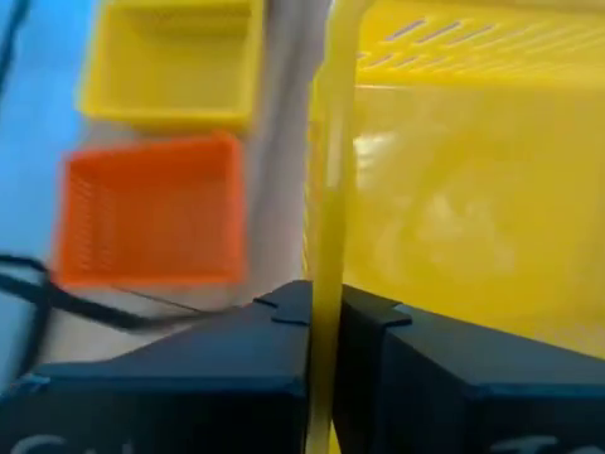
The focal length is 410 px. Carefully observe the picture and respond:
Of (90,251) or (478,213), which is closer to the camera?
(478,213)

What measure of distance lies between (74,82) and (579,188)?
170.5 cm

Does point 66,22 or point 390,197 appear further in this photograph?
point 66,22

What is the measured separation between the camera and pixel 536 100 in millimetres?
168

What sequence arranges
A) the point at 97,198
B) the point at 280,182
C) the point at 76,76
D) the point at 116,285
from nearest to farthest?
the point at 116,285, the point at 97,198, the point at 280,182, the point at 76,76

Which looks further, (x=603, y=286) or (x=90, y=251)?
(x=90, y=251)

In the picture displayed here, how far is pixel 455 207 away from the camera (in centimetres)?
17.2

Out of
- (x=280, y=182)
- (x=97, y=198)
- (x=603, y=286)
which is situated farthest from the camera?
(x=280, y=182)

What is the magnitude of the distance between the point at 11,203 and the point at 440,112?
1674mm

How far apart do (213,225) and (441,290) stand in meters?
0.243

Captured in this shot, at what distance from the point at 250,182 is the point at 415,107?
0.769 ft

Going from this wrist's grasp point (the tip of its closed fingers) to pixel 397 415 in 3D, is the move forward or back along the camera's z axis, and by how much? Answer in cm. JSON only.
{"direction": "back", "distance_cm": 5.7}

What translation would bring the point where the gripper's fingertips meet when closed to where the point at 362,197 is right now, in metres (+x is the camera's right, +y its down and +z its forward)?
(0.021, -0.032, 0.057)

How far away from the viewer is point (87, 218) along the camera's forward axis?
0.353 meters

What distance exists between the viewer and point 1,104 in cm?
151.6

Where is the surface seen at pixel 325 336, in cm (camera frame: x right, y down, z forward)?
(0.4, 2.1, 7.7)

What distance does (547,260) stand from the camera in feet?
0.595

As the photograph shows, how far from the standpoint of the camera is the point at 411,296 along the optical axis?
0.577 ft

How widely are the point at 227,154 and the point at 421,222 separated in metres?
0.208

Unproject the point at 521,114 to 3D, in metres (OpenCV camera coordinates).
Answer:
(0.087, -0.045, 0.168)

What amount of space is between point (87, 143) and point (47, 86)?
1.394m

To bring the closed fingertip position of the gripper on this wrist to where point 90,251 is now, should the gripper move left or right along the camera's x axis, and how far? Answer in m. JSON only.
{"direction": "left", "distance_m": 0.192}

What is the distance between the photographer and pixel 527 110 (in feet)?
0.552

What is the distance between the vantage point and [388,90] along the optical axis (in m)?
0.162

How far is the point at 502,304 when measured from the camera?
0.182m

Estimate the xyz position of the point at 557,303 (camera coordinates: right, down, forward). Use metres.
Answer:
(0.112, 0.034, 0.186)

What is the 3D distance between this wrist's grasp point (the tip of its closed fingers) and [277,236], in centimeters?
29.4
